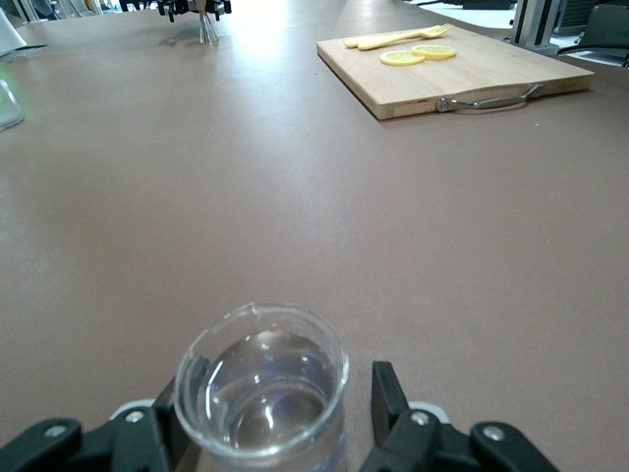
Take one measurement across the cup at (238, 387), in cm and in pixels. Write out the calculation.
Physical span ~ 6.2 cm
Endpoints: (175, 387), (344, 387)
Span in the image = 344 - 175 = 169 px
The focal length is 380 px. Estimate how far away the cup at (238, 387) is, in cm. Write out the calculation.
Distance = focal length * physical span / span in the image = 380 * 6.2 / 169 = 13.9 cm
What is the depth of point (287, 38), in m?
0.759
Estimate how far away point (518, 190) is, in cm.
26.6
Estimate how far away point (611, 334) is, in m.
0.169
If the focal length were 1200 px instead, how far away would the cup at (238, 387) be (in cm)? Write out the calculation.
Distance = focal length * physical span / span in the image = 1200 * 6.2 / 169 = 44.0 cm
